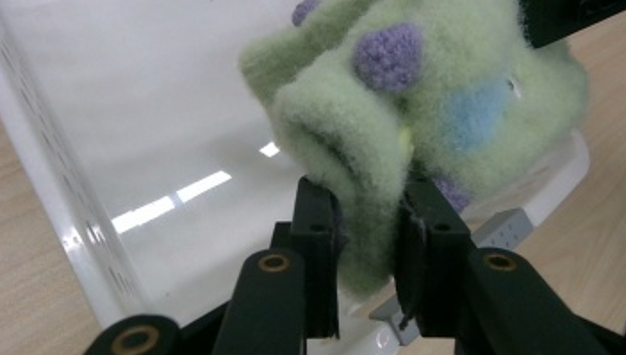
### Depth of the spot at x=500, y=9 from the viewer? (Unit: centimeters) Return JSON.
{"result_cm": 10.7}

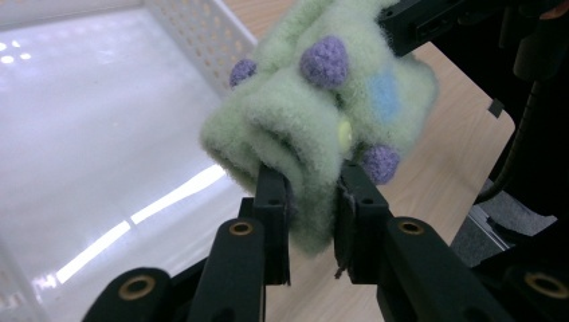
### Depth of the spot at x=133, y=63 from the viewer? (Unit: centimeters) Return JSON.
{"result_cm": 27.7}

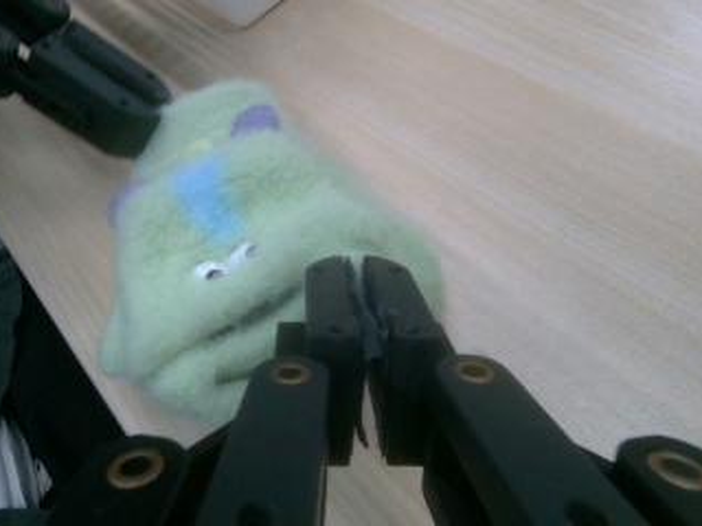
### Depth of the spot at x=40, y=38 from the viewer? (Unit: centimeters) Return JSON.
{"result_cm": 15.1}

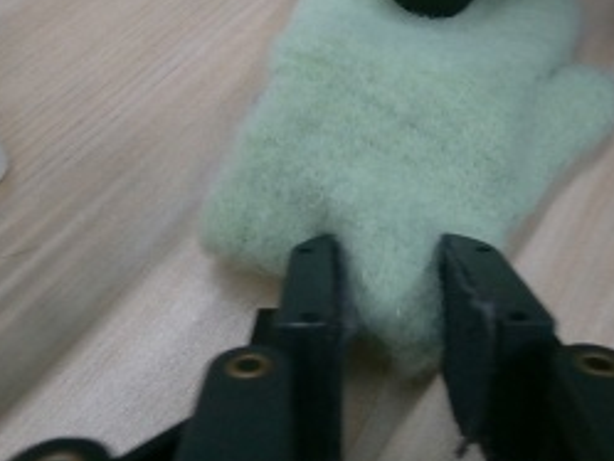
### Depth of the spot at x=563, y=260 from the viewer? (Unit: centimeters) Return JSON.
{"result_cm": 12.1}

